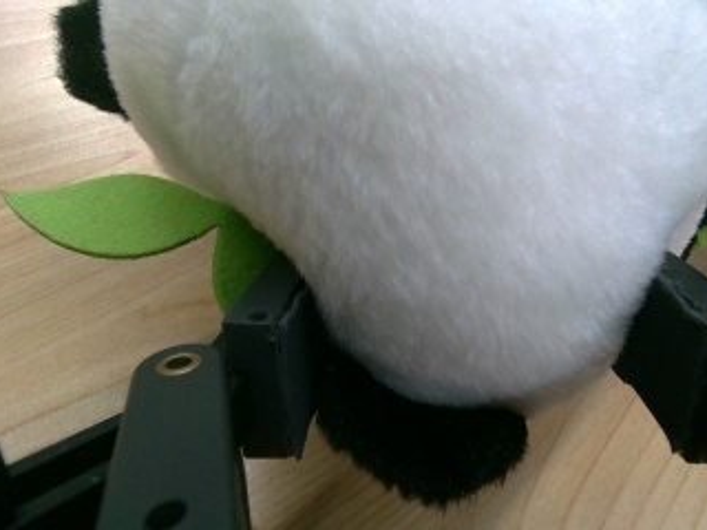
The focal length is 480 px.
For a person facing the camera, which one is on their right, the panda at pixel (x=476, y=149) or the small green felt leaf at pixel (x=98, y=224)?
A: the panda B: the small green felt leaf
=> B
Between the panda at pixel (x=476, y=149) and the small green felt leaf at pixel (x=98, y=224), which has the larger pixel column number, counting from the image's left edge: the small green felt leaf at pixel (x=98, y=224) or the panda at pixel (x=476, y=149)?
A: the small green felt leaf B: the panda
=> B
